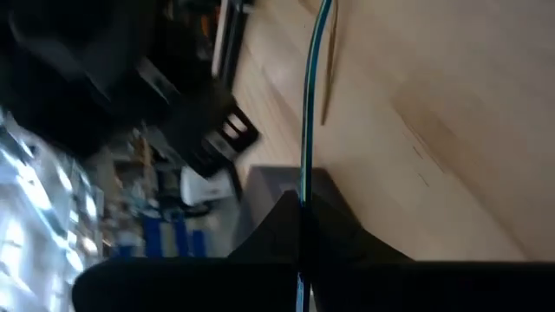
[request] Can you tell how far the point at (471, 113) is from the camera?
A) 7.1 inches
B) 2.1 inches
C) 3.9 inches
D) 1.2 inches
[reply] A
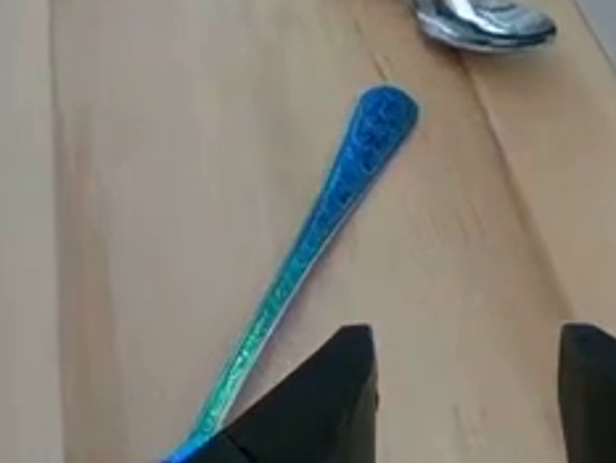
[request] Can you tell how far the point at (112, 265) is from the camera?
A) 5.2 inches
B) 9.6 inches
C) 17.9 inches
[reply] B
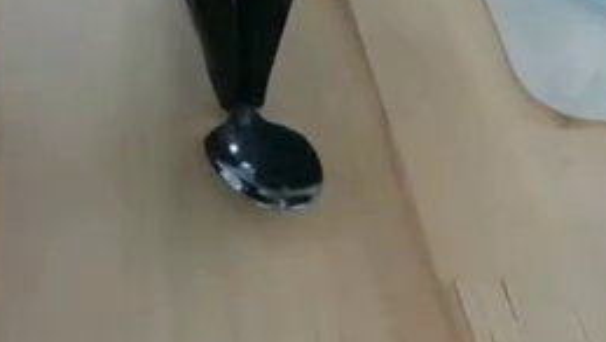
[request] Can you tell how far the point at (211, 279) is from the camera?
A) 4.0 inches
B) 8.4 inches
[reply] B
